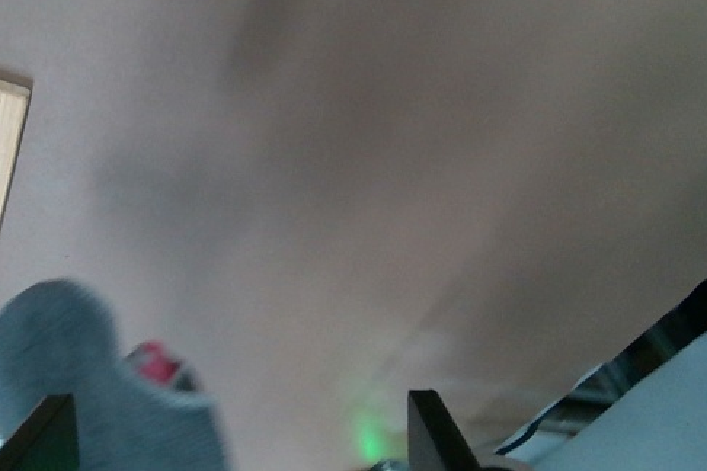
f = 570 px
The range from the camera to the cloth located at <157, 447> is 19.9 cm.
Aligning the claw with the cloth located at <157, 447> in the end effector's frame takes 3.3 cm left and 3.4 cm down.
